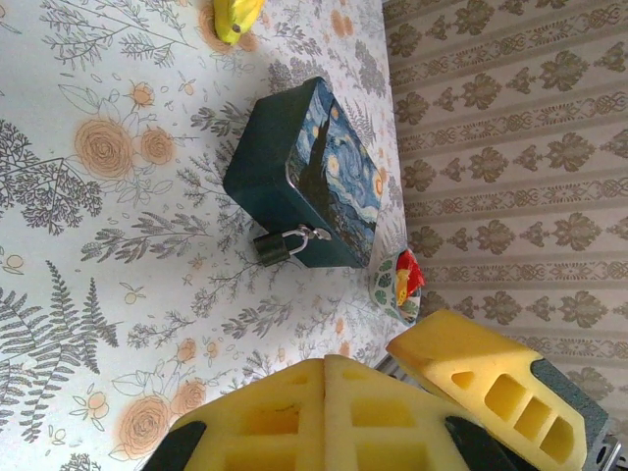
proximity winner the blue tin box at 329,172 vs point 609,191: blue tin box at 329,172
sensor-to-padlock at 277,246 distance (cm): 37.2
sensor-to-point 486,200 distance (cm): 74.3
